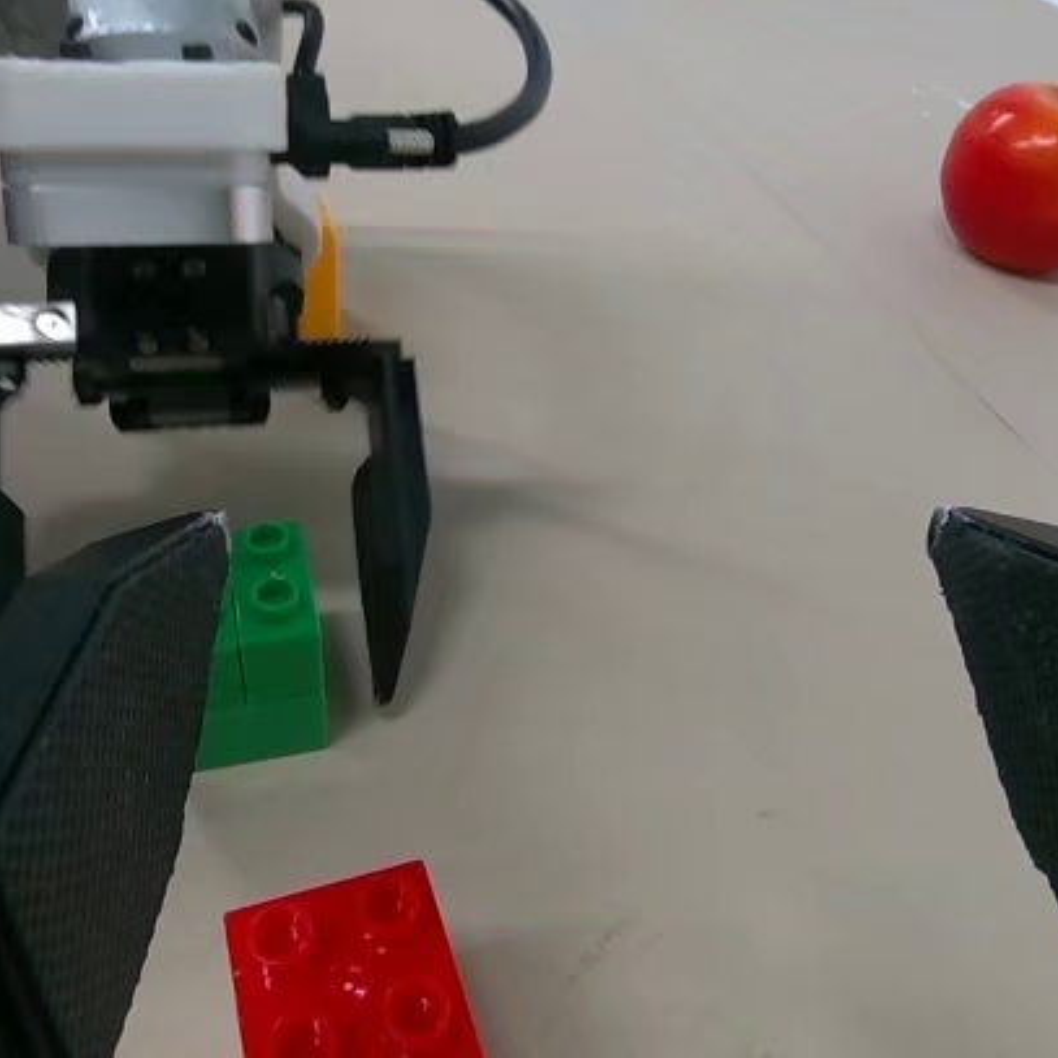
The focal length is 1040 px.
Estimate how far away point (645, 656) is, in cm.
23.5
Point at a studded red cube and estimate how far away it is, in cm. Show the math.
Location: (344, 968)
Endpoints: (239, 1015), (452, 957)
Apparent size = sqrt((452 - 239)^2 + (1015 - 957)^2) = 221 px
Real size: about 2.9 cm
Distance = focal length * real size / apparent size = 1040 * 2.9 / 221 = 13.6 cm
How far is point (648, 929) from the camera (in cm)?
18.4
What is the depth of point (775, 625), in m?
0.24
